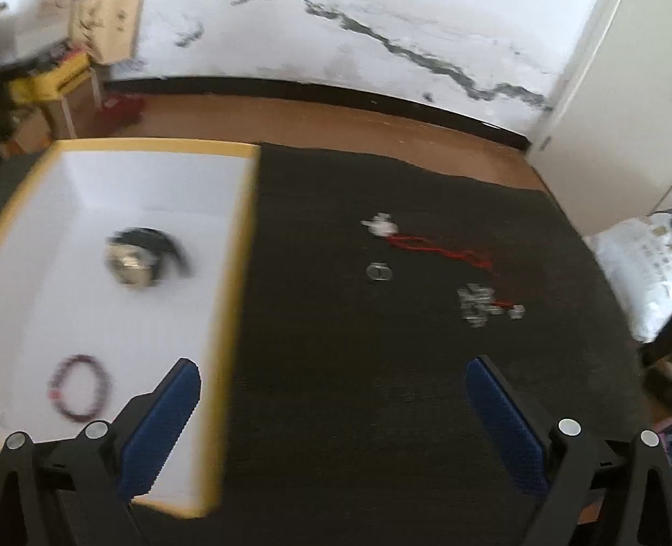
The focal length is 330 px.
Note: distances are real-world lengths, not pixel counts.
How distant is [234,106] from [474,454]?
156.3cm

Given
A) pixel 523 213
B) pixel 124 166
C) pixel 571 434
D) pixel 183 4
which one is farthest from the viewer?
pixel 183 4

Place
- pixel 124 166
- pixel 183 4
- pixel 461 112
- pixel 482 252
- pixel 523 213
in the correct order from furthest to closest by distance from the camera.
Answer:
pixel 461 112 > pixel 183 4 > pixel 523 213 > pixel 482 252 > pixel 124 166

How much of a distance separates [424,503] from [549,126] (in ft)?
6.691

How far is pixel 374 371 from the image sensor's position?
30.7 cm

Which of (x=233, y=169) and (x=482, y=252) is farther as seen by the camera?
(x=482, y=252)

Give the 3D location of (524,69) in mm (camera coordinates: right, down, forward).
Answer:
(1044, -1108, 1348)

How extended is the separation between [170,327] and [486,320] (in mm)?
351

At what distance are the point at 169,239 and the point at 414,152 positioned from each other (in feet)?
4.403

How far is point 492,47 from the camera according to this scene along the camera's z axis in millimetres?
1265

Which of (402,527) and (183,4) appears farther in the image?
(183,4)

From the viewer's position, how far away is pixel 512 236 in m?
0.485

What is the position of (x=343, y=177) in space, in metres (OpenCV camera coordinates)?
(0.011, -0.139, 0.468)

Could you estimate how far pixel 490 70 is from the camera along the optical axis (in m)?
1.378

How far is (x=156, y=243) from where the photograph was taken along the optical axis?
30.3cm

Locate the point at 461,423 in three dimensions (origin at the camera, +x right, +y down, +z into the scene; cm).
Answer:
(12.6, 15.1, 29.1)

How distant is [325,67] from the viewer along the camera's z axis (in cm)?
135.7

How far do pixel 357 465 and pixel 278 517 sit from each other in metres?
0.082

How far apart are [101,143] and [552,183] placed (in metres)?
2.017

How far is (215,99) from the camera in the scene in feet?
4.501

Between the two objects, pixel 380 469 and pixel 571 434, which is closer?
pixel 571 434

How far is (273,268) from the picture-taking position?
35.0 centimetres

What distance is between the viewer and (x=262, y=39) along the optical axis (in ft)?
3.946
